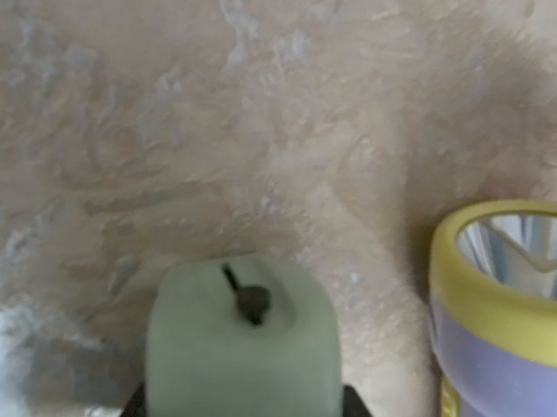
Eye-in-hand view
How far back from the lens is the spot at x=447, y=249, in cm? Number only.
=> 9.6
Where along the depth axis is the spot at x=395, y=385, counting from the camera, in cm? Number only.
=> 12.0
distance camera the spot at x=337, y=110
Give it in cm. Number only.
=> 9.1
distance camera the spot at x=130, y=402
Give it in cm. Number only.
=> 8.7
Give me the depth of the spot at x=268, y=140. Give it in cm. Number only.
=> 8.8
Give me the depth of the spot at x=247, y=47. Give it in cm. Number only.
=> 8.1
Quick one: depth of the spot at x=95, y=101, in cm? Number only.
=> 7.5
